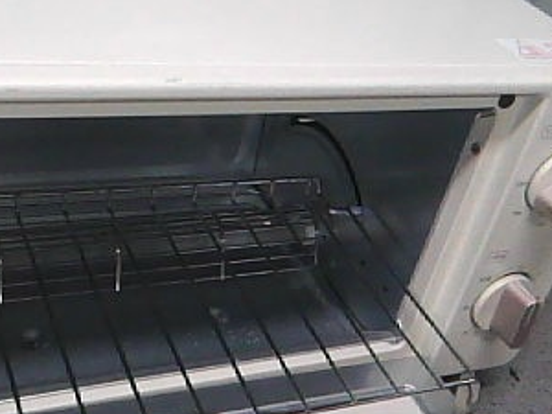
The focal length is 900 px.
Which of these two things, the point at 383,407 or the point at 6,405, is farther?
the point at 383,407

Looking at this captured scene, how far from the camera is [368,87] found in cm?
34.1

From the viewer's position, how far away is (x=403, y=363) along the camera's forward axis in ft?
1.518

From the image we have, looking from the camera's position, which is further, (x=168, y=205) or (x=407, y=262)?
(x=168, y=205)

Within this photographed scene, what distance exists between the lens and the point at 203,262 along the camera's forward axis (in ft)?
1.754

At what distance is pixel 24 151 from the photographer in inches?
20.36

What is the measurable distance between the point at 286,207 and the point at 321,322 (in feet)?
0.401

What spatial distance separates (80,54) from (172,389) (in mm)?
172

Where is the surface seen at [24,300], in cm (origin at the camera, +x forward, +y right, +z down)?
(45.1, -12.6, 4.7)

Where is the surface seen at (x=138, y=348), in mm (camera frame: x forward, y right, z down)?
(437, -67, 69)

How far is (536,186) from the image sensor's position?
414 mm

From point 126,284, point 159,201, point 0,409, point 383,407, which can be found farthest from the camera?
point 159,201

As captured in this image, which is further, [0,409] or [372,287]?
[372,287]

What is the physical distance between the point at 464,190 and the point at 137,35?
0.170 m

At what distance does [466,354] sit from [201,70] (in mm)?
235

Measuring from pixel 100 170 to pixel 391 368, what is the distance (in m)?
0.215

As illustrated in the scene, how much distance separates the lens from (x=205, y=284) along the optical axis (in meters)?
0.507

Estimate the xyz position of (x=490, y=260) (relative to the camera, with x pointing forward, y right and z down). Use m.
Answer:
(0.435, 0.102, 0.025)

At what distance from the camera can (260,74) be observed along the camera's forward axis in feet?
1.067

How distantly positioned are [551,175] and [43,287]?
25.4 centimetres

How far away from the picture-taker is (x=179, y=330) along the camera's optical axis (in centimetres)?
45.9

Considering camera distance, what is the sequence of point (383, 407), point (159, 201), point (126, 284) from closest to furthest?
1. point (383, 407)
2. point (126, 284)
3. point (159, 201)

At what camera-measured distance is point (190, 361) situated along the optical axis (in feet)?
1.423
